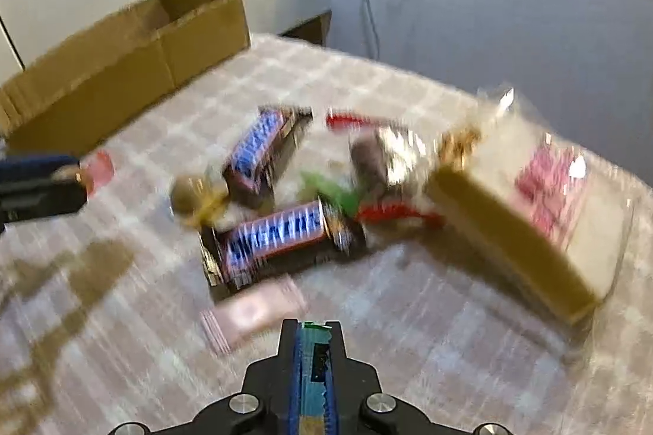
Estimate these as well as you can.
Query: Let me know the length of the pink sachet @ [272, 302].
Result: 4.9 cm
Query: Now find how far the cardboard box @ [90, 85] is from the pink sachet @ [272, 302].
Result: 22.1 cm
Query: i need the depth for the cardboard box
Result: 23.0 cm
